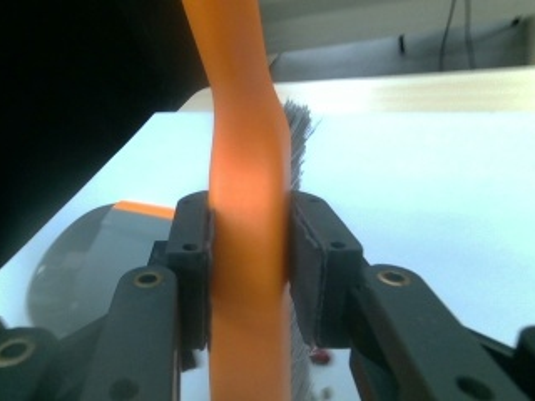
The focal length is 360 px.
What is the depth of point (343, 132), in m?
0.338
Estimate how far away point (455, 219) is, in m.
0.234
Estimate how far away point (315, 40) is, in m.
1.400
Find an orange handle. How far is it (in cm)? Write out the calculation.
Position in the image: (241, 126)
Edge pixels: (210, 202), (288, 196)
Size in the image = √((288 − 210)² + (202 − 196)²) = 78 px
Real size ≈ 2.0 cm
Depth = focal length × real size / size in the image = 360 × 2.0 / 78 = 9.2 cm
